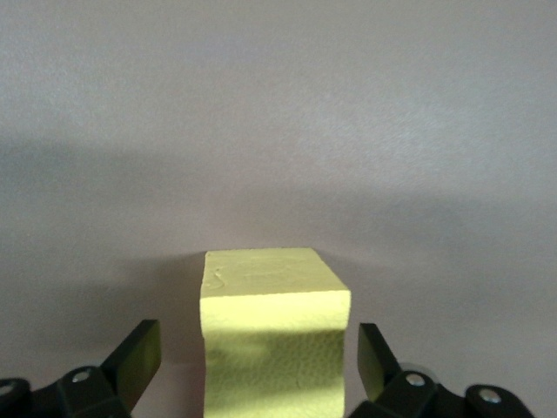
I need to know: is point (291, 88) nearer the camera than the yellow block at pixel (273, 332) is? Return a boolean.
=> false
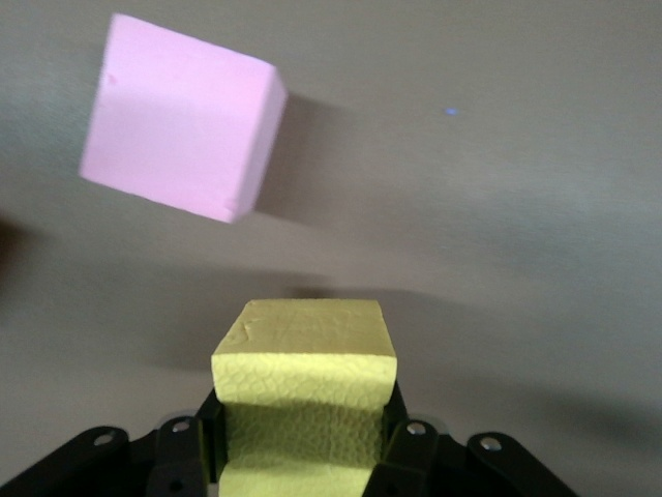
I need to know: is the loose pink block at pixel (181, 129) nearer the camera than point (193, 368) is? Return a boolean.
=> true
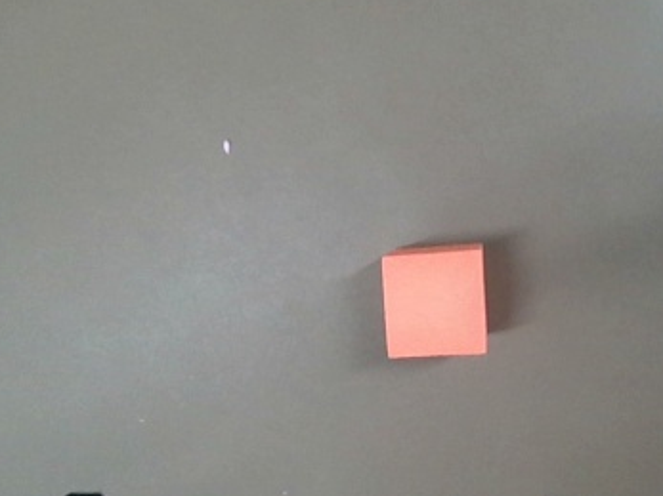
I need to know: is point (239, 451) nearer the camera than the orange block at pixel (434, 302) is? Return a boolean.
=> false
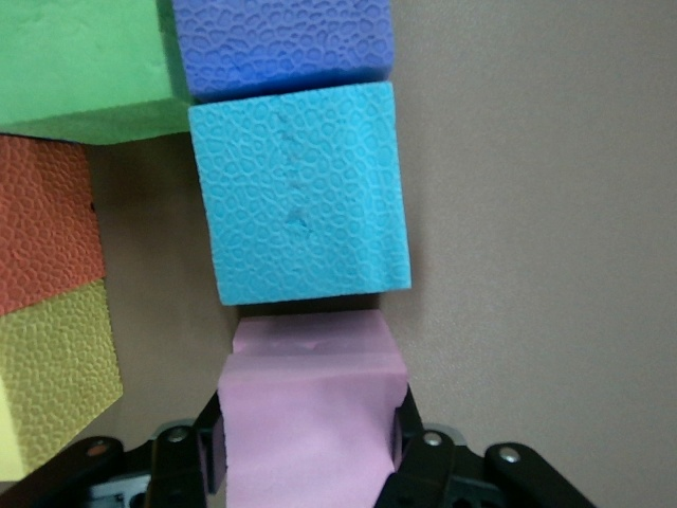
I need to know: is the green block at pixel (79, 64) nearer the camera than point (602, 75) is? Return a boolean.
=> true
